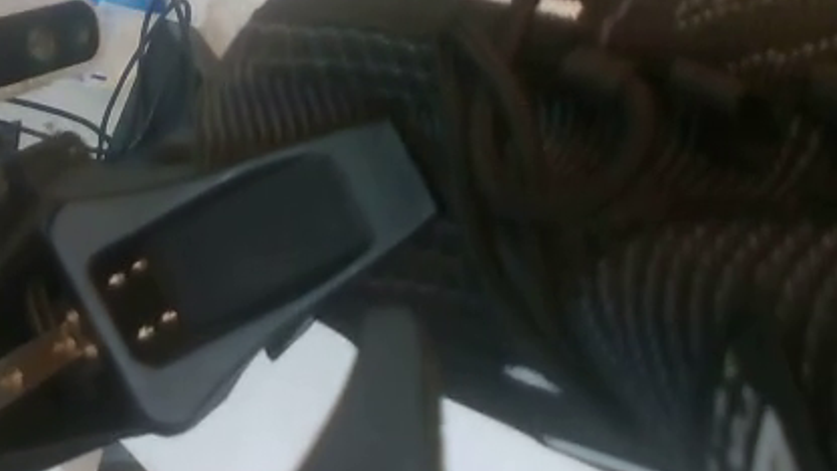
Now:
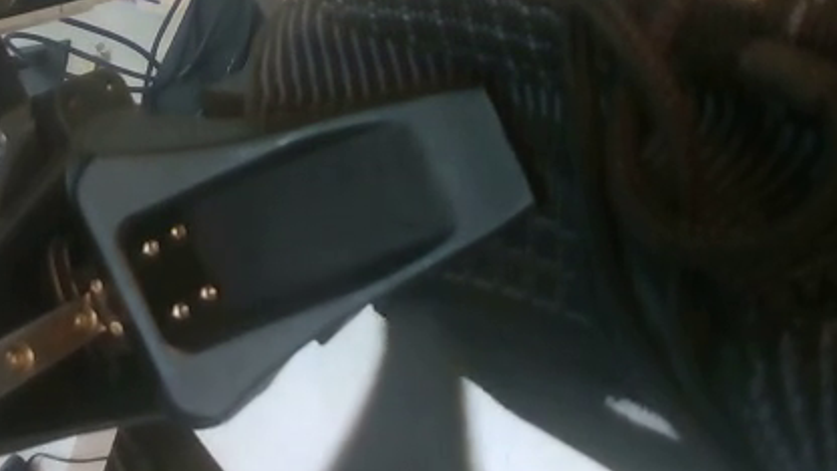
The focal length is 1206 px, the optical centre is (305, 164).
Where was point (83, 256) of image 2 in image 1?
[58, 291]
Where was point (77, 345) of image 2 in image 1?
[58, 367]
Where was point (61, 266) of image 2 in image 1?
[39, 302]
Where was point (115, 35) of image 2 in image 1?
[64, 112]
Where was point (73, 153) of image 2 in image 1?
[45, 204]
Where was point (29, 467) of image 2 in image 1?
out of view
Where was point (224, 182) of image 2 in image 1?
[186, 219]
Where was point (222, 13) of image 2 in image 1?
[167, 84]
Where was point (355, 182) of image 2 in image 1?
[297, 210]
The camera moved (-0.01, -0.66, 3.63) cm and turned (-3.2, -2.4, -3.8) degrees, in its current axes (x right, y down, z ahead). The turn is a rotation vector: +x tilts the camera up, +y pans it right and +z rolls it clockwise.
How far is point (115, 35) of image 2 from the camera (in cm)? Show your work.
In image 1: (64, 112)
Lens distortion: small
With the camera's turn undone = (64, 112) rotated by (3.2, 2.4, 3.8) degrees = (121, 31)
Disparity in x = 121 - 115 = 6 px, too small to triangulate
Depth ≈ 93.0 cm
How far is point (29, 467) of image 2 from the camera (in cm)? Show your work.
In image 1: out of view, so can't triangulate
Depth ≈ 103.0 cm
